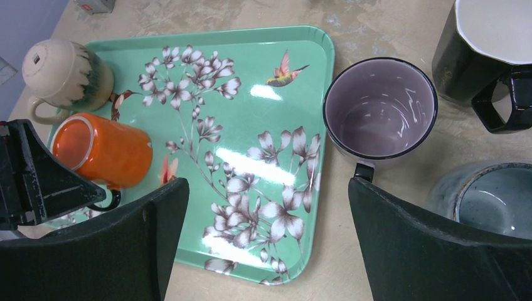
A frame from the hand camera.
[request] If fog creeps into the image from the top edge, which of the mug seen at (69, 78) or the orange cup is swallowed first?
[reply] the mug
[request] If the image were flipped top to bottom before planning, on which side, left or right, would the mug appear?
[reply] left
